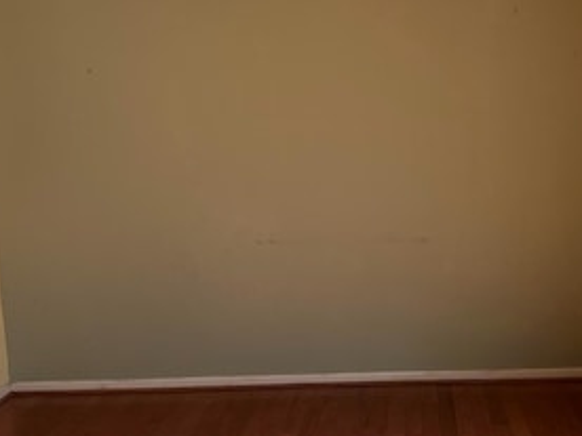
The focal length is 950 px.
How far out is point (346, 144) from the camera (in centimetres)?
487

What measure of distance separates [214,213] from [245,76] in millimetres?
712

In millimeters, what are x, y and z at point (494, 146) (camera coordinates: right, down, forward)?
(1038, -369, 4786)

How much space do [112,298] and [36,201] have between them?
615 millimetres

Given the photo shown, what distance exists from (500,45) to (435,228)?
98cm

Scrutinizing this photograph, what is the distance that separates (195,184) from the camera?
4995 millimetres

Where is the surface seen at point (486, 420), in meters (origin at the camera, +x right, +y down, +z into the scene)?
(0.91, 0.95, 4.31)

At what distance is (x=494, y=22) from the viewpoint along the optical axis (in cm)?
473

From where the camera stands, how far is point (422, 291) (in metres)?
4.90

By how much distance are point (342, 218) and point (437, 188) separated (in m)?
0.51

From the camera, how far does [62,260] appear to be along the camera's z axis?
5.12m

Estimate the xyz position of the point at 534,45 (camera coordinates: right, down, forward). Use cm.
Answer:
(122, -87, 471)

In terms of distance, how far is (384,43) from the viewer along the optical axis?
4.80m

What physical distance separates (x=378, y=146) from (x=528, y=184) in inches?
31.2

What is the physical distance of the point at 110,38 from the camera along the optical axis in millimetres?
4963

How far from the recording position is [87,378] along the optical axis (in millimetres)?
5189

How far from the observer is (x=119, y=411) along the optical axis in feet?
15.7

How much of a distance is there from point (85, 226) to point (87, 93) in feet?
2.19
